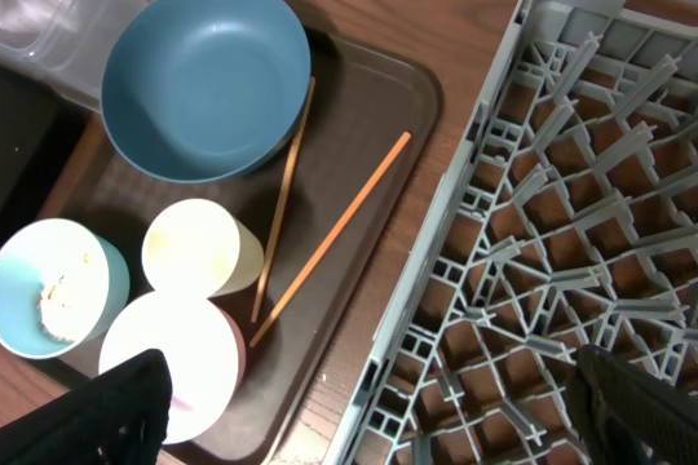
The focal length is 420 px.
Compute the distance along the gripper's forward axis from the finger tips to the brown tray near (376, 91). Measure in centimetres.
=> 35.5
find the forward offset of the light-blue bowl near (47, 249) from the fingertips along the approach axis
Measure in centimetres.
=> 27.4
L/R offset to the brown tray from the tips, in centimetres? Count right as positive.
=> 1.1
In the end effector frame, what up/down move lines me up with the brown tray, in centimetres? Positive means down.
=> -2.5
How far is the light-blue bowl near (47, 249) laterally from where the fingertips are, in centimetres? Use signs: + is right.
=> -29.9
